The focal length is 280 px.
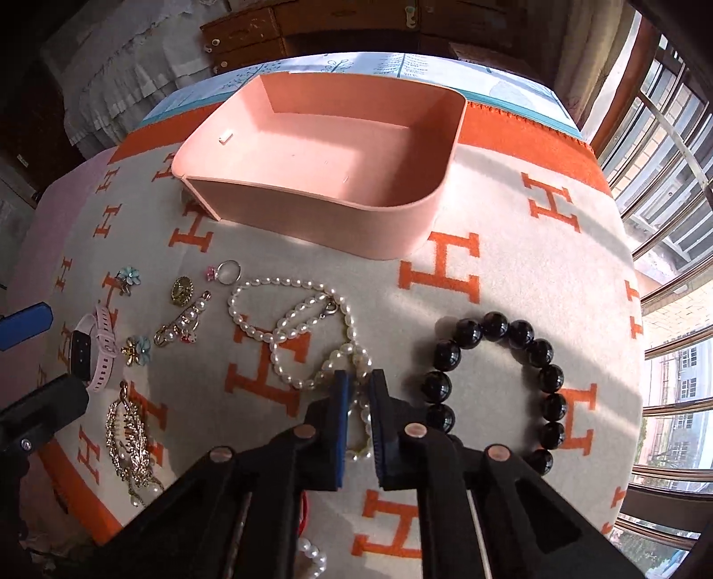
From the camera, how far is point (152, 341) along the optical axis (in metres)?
0.15

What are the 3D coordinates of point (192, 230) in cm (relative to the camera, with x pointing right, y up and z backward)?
(-12.2, 5.7, -17.0)

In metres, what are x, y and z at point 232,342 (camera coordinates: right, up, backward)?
(-0.070, -0.020, -0.141)

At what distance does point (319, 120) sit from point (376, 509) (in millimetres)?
276

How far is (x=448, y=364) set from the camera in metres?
0.12

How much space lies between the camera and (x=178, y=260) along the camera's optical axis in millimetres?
163

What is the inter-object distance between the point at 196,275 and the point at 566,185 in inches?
11.19

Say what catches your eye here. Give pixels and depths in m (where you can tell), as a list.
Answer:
- pink tray (428, 209): 0.113 m
- pearl necklace (294, 325)
- black bead bracelet (495, 383)

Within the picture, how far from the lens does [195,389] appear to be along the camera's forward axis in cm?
13.4

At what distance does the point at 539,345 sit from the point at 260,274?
0.16 m

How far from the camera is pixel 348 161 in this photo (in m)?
0.17

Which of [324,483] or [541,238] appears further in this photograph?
[541,238]

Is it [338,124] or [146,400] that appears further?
[338,124]

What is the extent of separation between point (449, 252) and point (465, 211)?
1.33 inches

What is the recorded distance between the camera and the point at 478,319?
0.13m

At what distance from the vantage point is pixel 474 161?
0.545 feet

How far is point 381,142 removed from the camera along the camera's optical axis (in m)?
0.18

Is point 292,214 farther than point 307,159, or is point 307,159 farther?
point 307,159
